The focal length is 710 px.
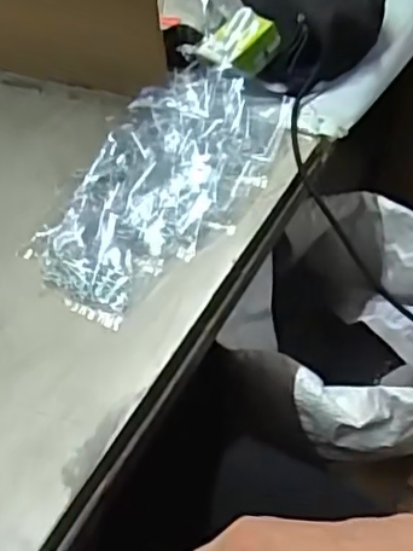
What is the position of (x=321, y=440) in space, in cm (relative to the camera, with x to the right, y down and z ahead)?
(10.3, 14.9, 65.4)

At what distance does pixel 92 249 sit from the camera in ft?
1.858

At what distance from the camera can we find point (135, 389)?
0.477m

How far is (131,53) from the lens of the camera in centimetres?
79.3

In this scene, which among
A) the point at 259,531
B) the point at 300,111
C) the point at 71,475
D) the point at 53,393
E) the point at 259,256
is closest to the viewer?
the point at 259,531

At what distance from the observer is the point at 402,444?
2.056 feet

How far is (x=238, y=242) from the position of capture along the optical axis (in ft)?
1.940

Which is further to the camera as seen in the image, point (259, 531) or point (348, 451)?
point (348, 451)

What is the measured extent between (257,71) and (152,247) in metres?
0.289

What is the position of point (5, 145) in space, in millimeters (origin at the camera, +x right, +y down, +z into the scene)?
(-209, -134, 726)

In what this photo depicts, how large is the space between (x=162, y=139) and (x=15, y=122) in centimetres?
19.2

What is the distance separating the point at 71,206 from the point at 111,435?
23.7cm

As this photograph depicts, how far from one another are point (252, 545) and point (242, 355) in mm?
346

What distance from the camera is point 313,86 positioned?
76.6 centimetres

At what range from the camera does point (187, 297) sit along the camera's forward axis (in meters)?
0.546

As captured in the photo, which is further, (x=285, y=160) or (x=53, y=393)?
(x=285, y=160)

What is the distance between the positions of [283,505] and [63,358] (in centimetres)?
22.7

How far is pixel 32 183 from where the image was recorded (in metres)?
0.686

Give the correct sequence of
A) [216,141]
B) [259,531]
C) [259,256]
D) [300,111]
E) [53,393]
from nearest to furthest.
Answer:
[259,531]
[53,393]
[259,256]
[216,141]
[300,111]

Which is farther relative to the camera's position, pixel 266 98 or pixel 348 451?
pixel 266 98

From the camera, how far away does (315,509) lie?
0.587 metres

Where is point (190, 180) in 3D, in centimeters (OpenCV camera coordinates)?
(-1.5, -8.1, 61.1)

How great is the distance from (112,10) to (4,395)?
42.1 centimetres
